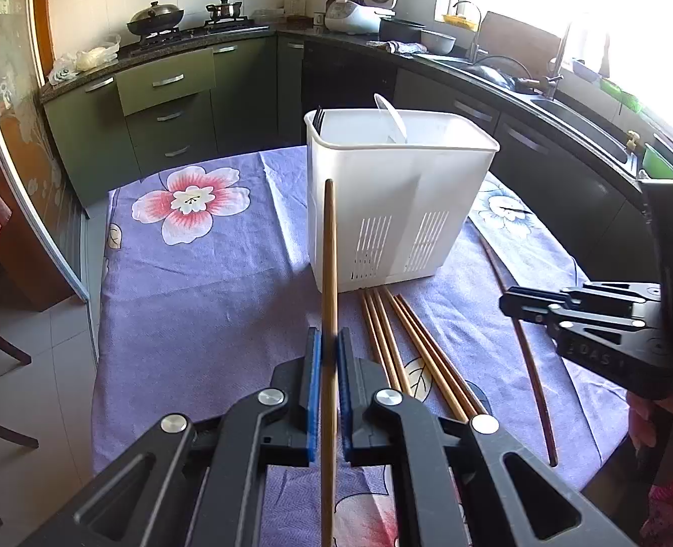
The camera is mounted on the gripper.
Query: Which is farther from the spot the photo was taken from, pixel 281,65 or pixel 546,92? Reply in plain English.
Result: That's pixel 281,65.
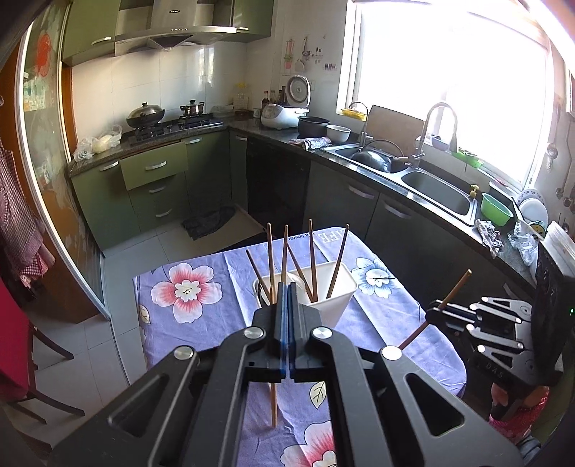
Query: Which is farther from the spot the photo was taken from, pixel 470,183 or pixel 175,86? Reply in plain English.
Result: That's pixel 175,86.
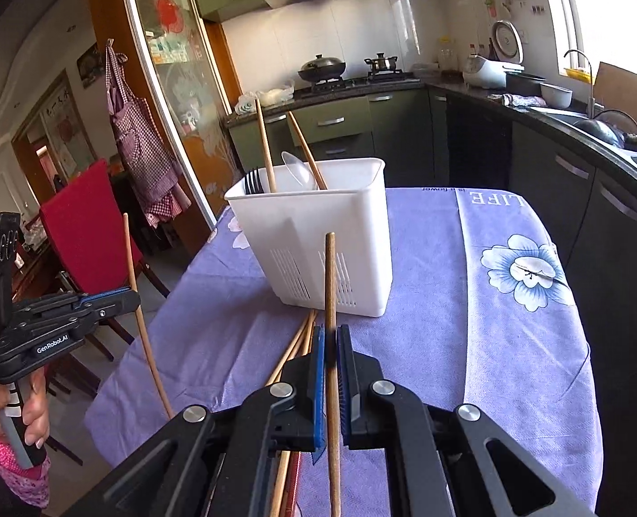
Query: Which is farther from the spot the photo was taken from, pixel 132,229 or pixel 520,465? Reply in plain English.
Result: That's pixel 132,229.
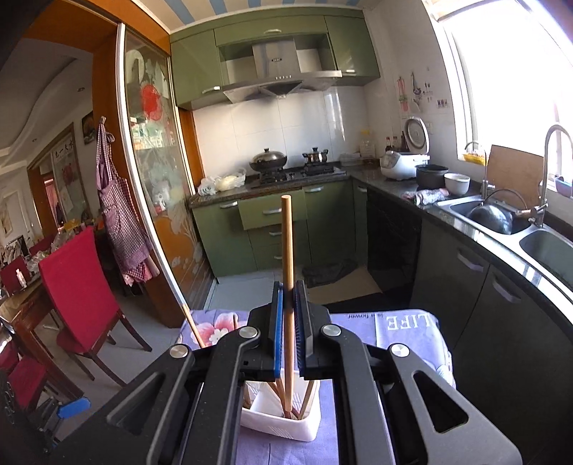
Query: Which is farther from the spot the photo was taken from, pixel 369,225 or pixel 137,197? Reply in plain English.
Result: That's pixel 369,225.
